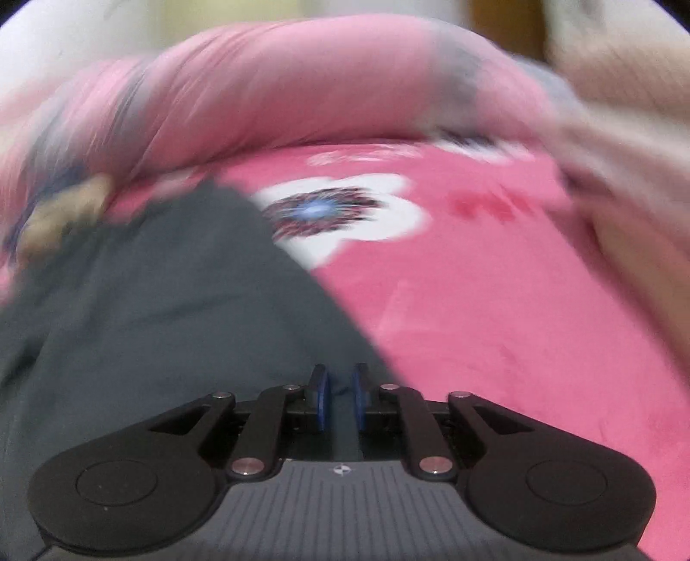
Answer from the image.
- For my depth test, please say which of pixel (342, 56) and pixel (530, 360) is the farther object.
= pixel (342, 56)
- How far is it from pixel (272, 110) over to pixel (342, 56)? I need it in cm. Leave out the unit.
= 15.9
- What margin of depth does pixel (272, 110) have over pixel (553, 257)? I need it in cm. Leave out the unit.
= 25.2
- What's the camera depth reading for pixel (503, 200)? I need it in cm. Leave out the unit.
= 34.2
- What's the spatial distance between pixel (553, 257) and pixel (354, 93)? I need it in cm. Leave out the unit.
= 43.2
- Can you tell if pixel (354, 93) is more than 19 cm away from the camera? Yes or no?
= yes
